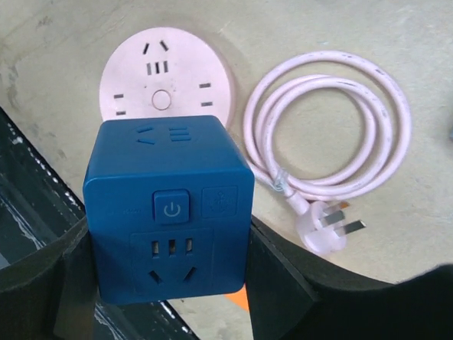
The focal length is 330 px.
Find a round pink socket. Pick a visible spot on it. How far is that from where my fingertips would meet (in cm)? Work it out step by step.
Where the fingertips would meet: pixel (174, 219), depth ≈ 14.8 cm
Round pink socket: pixel (166, 79), depth ≈ 23.7 cm
Forward = object depth − fingertip depth = 23.7 − 14.8 = 8.9 cm
Right of the fingertips ≈ -0.7 cm
Down from the fingertips ≈ -8.4 cm
Total distance = √(forward² + right² + down²) = √(8.9² + (-0.7)² + (-8.4)²) = 12.3 cm
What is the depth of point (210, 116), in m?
0.159
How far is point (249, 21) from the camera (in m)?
0.240
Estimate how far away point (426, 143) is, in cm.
22.5
